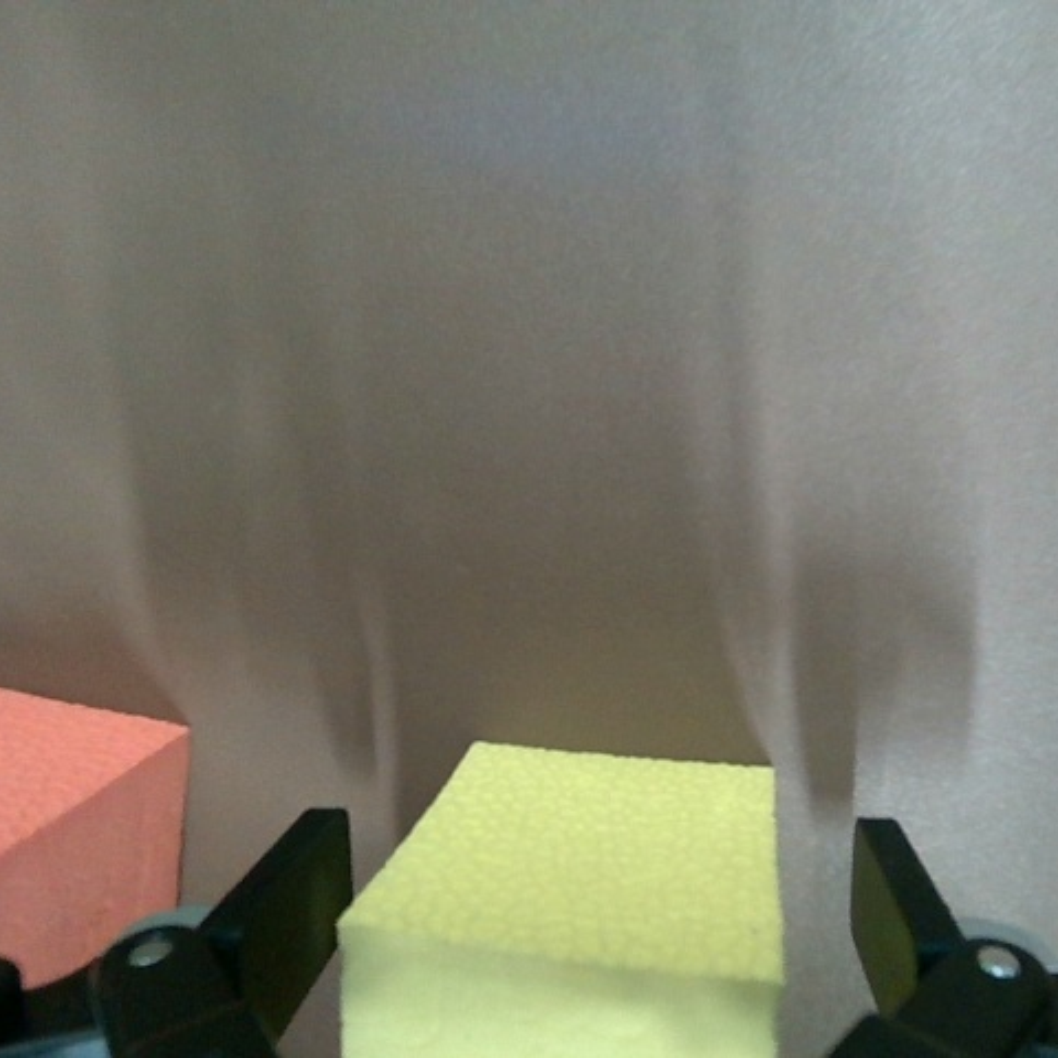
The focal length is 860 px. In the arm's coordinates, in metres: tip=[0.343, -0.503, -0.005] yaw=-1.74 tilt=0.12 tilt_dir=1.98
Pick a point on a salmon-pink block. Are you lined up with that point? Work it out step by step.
Salmon-pink block: pixel (65, 794)
Going straight down, the gripper lands at: (607, 847)
Offset right in the picture ≈ -0.090 m
Offset up in the picture ≈ 0.022 m
Picture right, in the arm's axes = (cos(yaw), sin(yaw)) = (cos(-1.74), sin(-1.74)) = (-0.168, -0.986)
Picture up, in the arm's axes = (-sin(yaw), cos(yaw)) = (0.986, -0.168)
Move = offset right × picture right + offset up × picture up = -0.090 × (-0.168, -0.986) + 0.022 × (0.986, -0.168) = (0.037, 0.085) m
Target = tip + move = (0.343, -0.503) + (0.037, 0.085) = (0.380, -0.418) m
Length of the move = √(0.037² + 0.085²) = 0.093 m
Lined up (within 0.02 m)? 0.093 ≥ 0.02, so no
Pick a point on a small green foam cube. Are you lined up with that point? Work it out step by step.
Small green foam cube: pixel (578, 902)
Going straight down, the gripper lands at: (607, 847)
Offset right in the picture ≈ 0.005 m, after correcting for the viewing angle (in raw pixels, the point is left of the landing spot)
Offset up in the picture ≈ 0.019 m, after correcting for the viewing angle (in raw pixels, the point is below the landing spot)
Picture right, in the arm's axes = (cos(yaw), sin(yaw)) = (cos(-1.74), sin(-1.74)) = (-0.168, -0.986)
Picture up, in the arm's axes = (-sin(yaw), cos(yaw)) = (0.986, -0.168)
Move = offset right × picture right + offset up × picture up = 0.005 × (-0.168, -0.986) + 0.019 × (0.986, -0.168) = (0.018, -0.008) m
Target = tip + move = (0.343, -0.503) + (0.018, -0.008) = (0.361, -0.511) m
Length of the move = √(0.018² + (-0.008)²) = 0.01970 m
Lined up (within 0.02 m)? 0.01970 < 0.02, so yes
